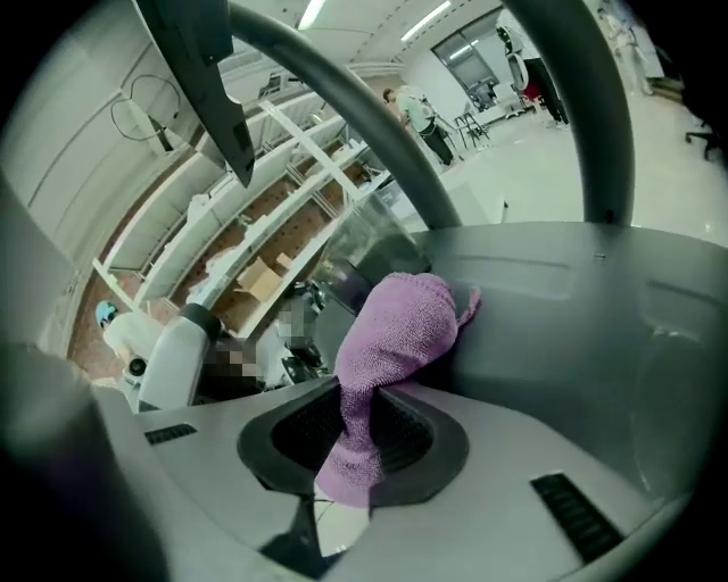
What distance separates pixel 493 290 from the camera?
0.366ft

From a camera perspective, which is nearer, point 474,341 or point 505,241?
point 474,341

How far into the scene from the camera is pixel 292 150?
54.68 inches

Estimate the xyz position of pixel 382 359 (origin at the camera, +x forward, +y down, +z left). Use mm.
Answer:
(92, 38, -12)

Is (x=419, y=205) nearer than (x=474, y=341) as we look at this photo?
No

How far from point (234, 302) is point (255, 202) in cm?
113.5

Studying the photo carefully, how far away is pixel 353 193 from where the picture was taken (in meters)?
1.56

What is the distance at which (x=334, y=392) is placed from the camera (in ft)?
0.30

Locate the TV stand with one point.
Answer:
[569, 330]

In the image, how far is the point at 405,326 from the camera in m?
0.09

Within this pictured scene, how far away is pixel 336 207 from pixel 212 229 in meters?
1.47

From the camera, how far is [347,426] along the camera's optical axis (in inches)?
3.61

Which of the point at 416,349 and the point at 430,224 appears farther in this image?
the point at 430,224

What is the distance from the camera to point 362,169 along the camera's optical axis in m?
2.22

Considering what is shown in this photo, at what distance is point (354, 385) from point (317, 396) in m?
0.02

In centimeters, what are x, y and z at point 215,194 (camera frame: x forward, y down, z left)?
(94.8, -72.5, 107.9)

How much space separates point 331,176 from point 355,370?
2.51 meters

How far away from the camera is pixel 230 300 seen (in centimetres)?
158.6
